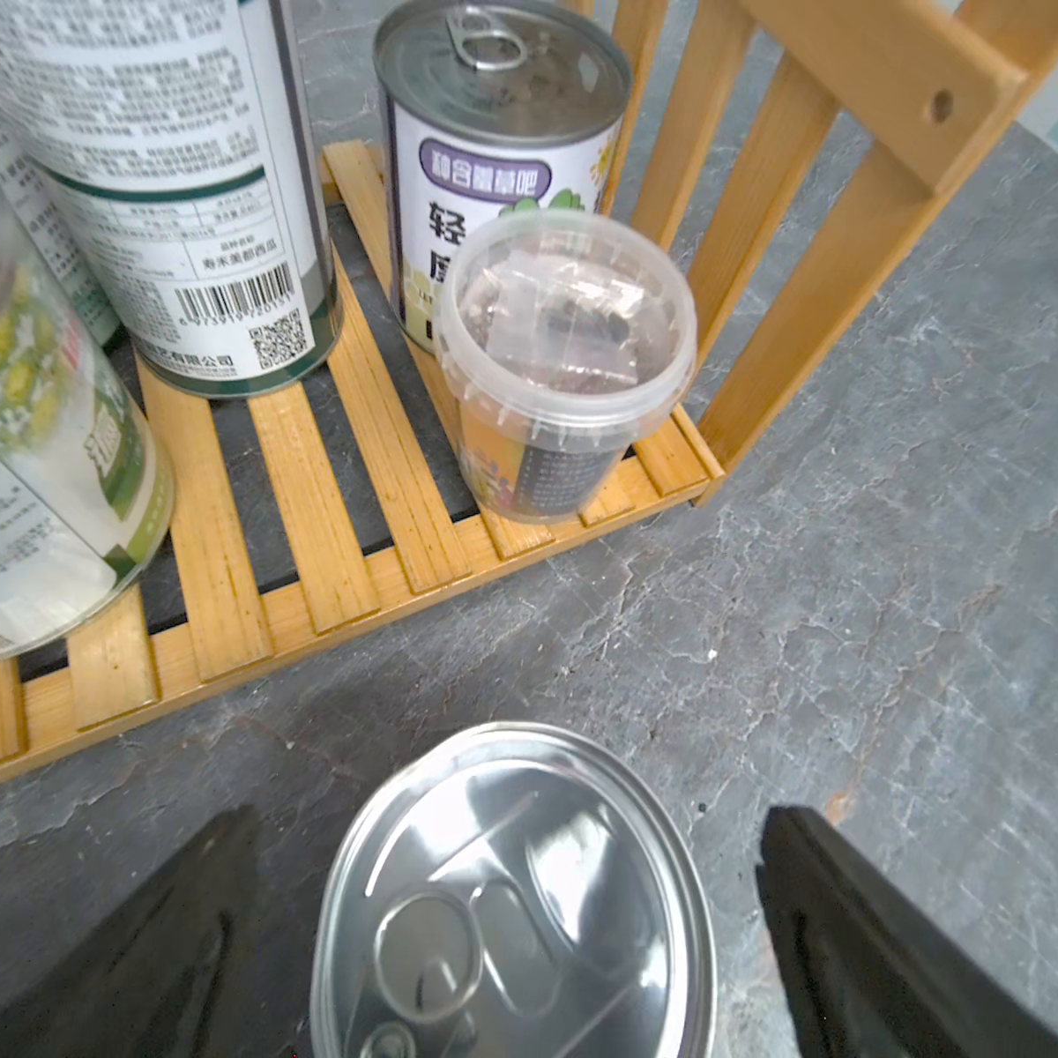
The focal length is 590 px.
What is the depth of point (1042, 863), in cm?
18.7
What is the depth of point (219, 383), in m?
0.196
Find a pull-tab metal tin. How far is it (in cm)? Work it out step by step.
Pixel: (515, 931)
Edges: (326, 890), (700, 890)
Span in pixels = 700 - 326 = 374 px
Real span ≈ 7.3 cm
Depth = focal length * real span / span in pixels = 590 * 7.3 / 374 = 11.5 cm
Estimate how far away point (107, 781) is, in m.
0.166
